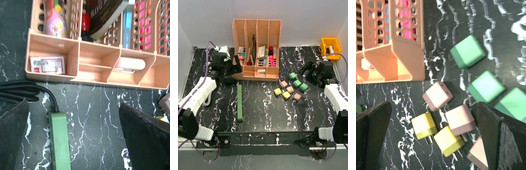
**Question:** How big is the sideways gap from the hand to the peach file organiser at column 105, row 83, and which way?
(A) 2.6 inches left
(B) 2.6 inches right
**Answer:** (B)

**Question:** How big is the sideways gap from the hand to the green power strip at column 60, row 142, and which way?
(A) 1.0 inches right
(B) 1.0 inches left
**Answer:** (B)

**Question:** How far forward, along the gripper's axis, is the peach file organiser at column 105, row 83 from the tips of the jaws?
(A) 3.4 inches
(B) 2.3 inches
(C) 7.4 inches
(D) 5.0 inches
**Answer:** (D)

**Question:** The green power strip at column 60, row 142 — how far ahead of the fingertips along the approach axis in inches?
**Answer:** 0.7 inches

